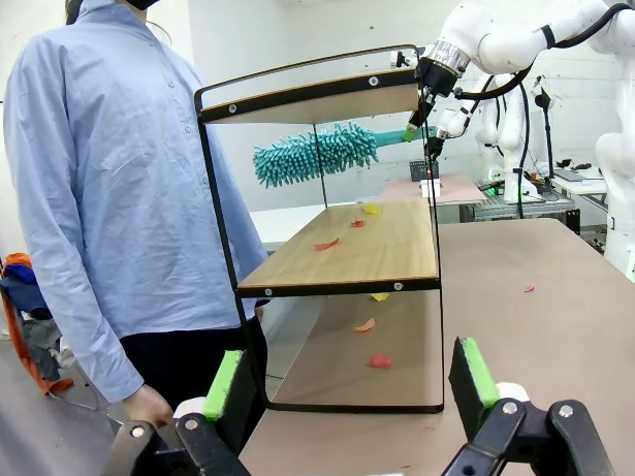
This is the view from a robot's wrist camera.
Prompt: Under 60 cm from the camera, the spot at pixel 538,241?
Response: No.

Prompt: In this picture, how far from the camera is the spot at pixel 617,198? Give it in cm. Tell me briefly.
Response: 74.1 cm, roughly.

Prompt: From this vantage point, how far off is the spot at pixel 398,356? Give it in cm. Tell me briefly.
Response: 48.3 cm, roughly.

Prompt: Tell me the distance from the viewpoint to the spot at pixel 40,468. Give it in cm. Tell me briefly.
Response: The camera is 117.7 cm from the spot at pixel 40,468.

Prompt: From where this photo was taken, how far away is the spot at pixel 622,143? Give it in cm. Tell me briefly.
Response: Roughly 70.0 cm.

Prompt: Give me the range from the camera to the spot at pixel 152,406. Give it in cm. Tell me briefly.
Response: Somewhere near 46.2 cm.

